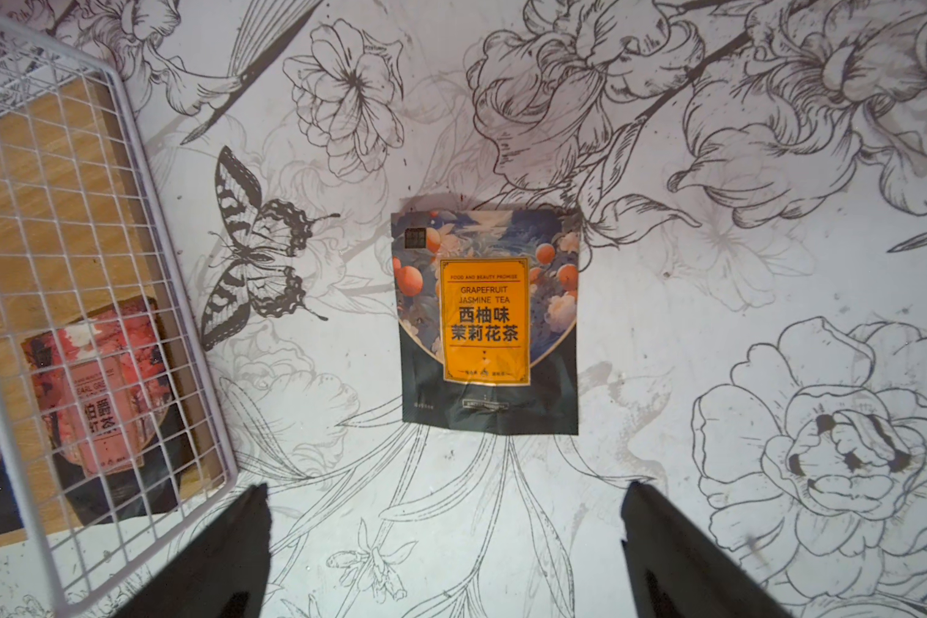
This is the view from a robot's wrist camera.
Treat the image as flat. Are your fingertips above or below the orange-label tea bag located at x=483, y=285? below
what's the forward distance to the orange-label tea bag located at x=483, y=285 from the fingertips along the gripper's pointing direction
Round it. approx. 0.09 m
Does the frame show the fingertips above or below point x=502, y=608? above
